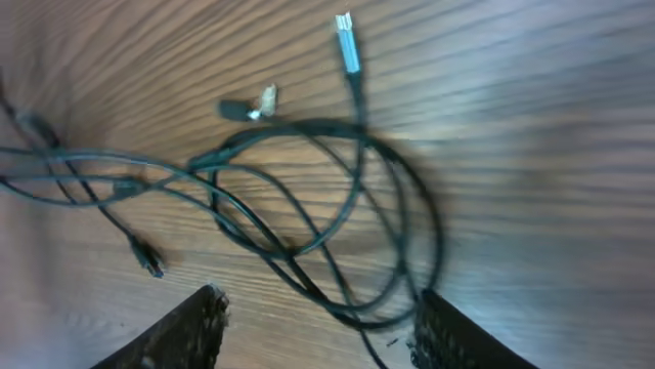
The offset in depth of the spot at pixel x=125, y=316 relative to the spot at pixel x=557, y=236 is 0.197 m.
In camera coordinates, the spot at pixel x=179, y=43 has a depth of 0.222 m.
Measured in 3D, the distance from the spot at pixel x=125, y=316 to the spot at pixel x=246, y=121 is 0.269 m.
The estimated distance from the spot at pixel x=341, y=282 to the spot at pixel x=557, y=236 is 0.114 m.
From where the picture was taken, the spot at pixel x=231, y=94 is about 0.210 m away.
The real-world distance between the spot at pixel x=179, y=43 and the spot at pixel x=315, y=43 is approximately 0.106 m.
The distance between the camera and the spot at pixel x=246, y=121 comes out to 0.209 m.
